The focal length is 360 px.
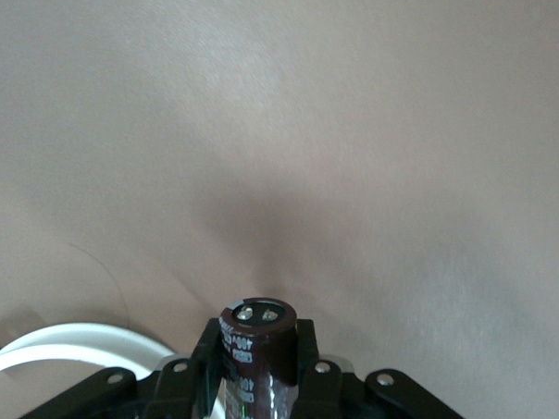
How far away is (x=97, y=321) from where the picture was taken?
0.197 meters

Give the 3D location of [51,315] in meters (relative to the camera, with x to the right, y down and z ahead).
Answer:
(-0.128, 0.060, 0.199)

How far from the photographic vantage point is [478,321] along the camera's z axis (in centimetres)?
18.2

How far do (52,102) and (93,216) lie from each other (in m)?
0.061

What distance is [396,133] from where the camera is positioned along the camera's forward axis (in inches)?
6.74

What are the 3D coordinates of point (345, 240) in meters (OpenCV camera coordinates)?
(0.033, 0.016, 0.181)

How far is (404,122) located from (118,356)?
0.179 meters

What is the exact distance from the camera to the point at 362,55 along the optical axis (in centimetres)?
16.7

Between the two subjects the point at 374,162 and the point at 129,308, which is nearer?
the point at 374,162

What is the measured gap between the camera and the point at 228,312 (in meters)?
0.140

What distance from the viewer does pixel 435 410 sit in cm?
9.4

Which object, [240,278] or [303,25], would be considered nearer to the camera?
[303,25]

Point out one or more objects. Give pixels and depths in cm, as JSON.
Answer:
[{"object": "dark brown capacitor", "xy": [258, 356], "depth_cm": 12.6}]

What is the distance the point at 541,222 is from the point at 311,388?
146 millimetres

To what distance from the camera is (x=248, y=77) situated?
0.172 meters

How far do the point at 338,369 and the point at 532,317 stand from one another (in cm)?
12.7

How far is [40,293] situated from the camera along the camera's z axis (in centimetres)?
19.7
